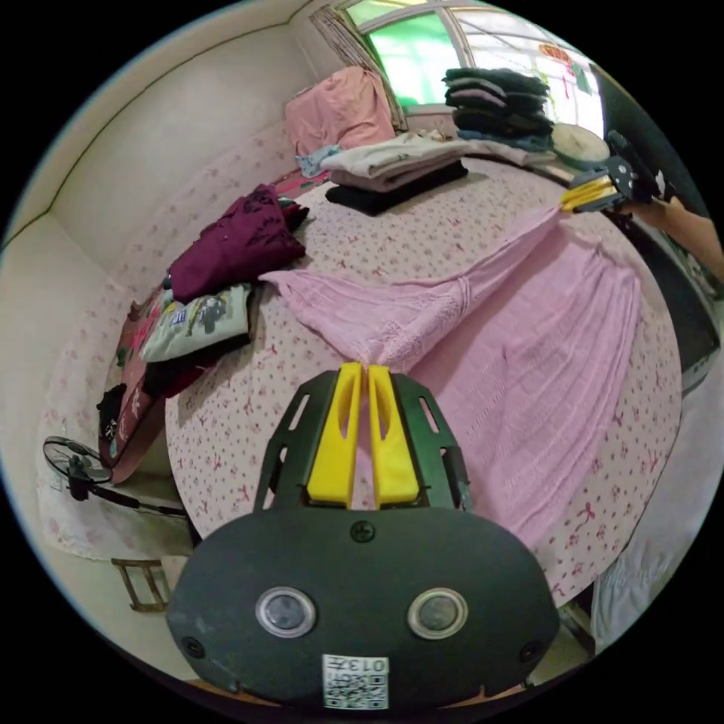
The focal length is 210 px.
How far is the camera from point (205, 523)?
26.1 centimetres

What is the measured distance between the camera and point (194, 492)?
0.914ft

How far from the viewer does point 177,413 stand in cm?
33.1
